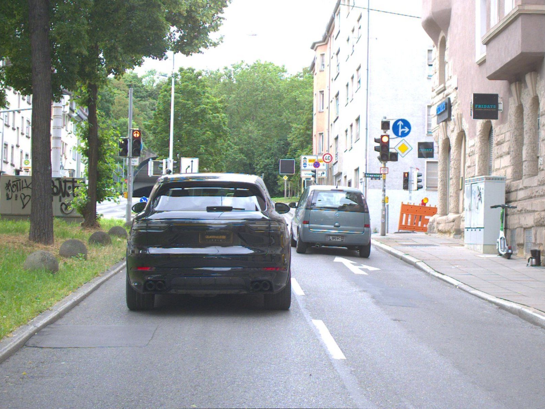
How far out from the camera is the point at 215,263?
13089 mm

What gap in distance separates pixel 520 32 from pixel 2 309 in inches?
645

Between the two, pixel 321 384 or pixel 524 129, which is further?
pixel 524 129

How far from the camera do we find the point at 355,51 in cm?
7037

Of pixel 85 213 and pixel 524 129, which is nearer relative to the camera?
pixel 524 129

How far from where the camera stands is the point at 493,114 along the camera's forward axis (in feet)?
92.8

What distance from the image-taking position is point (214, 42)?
95.0 feet

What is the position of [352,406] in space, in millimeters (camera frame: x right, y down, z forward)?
(555, 1389, 8105)

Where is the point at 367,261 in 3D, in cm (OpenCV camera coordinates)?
(201, 120, 2488)

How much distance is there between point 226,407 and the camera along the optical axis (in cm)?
800

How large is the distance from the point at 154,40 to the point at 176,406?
54.2 ft

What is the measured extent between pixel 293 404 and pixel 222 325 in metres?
4.67

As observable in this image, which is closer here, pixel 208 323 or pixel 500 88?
pixel 208 323

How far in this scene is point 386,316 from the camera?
14.3 m

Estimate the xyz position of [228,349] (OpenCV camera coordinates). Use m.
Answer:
(-0.41, 1.34, 10.87)

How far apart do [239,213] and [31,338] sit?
3.09 m

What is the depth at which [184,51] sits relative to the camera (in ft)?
96.4

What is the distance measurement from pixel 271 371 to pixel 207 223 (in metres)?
3.86

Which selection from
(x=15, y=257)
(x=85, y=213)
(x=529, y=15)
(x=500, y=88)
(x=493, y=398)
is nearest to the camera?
(x=493, y=398)

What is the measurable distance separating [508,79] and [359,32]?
41061 millimetres

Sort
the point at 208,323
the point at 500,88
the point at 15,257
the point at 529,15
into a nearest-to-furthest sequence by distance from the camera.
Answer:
the point at 208,323 < the point at 15,257 < the point at 529,15 < the point at 500,88

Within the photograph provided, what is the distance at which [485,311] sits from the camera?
16292 mm

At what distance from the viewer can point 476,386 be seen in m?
9.39
